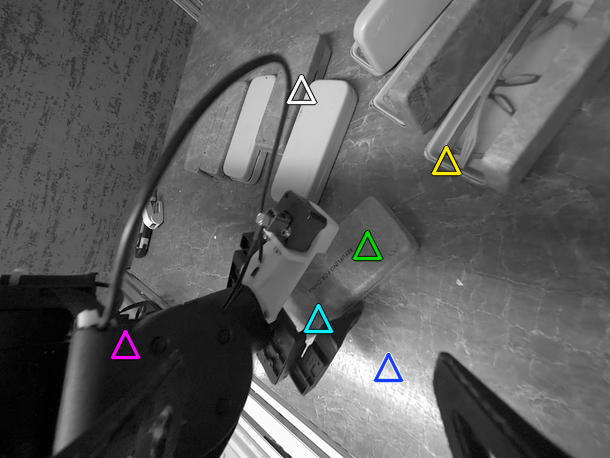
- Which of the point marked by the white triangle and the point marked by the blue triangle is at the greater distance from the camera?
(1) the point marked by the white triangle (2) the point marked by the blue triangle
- 1
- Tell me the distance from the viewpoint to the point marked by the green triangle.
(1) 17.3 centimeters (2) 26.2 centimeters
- 2
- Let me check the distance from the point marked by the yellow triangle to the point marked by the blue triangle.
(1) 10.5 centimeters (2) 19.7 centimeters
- 2
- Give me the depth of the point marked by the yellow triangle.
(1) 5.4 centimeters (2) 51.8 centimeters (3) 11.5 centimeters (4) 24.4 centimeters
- 4
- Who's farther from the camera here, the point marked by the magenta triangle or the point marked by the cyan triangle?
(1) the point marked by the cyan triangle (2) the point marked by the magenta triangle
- 1
